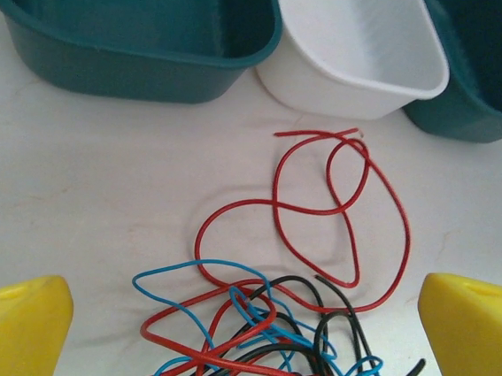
Toward the dark teal plastic tub at (150, 26) in the image: is the teal bin at (477, 110) moved up or down?
up
right or left: which way should the teal bin at (477, 110) be moved, in this photo, to come into line with the gripper?
left
For a robot that picked up the dark teal plastic tub at (150, 26), which way would it carry it to reach the teal bin at (477, 110), left or right in the frame?
right
Is rightward gripper motion going to take it away from the white plastic tub at (359, 53)? Yes or no?
no
To reach the white plastic tub at (359, 53), which vertical direction in the picture must the teal bin at (477, 110) travel?
up
